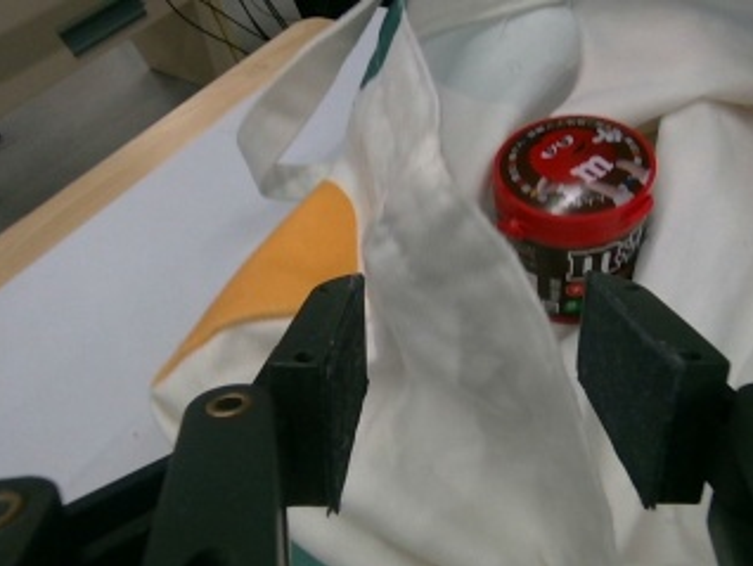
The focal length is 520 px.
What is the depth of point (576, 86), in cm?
28.2
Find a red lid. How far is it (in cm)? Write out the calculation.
Location: (576, 159)
Opposite edges: (493, 181), (652, 181)
Span in the image = 652 − 493 = 159 px
True span ≈ 6.1 cm
Depth = focal length × true span / span in the image = 520 × 6.1 / 159 = 19.9 cm
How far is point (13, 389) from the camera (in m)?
0.28
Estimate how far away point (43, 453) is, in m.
0.26
